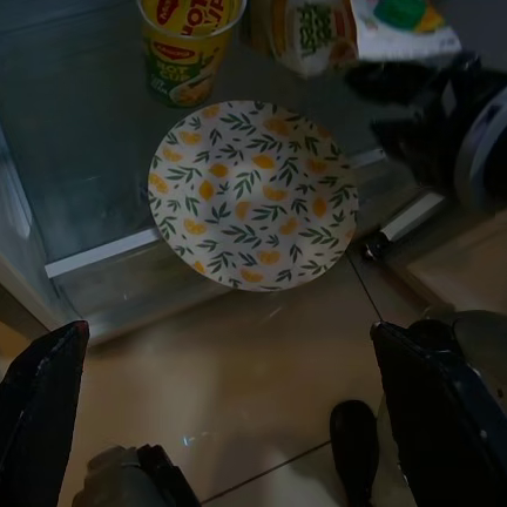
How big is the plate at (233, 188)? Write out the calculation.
Real size: about 14.9 cm
Edge pixels: (154, 157), (353, 236)
Apparent size = sqrt((353 - 154)^2 + (236 - 157)^2) = 214 px
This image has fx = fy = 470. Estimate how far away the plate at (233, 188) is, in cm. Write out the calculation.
Depth = focal length * real size / apparent size = 470 * 14.9 / 214 = 32.7 cm
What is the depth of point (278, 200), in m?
0.331
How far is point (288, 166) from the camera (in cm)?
33.8
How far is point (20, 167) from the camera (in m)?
0.336
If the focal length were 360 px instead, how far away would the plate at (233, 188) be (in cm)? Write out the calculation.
Depth = focal length * real size / apparent size = 360 * 14.9 / 214 = 25.1 cm
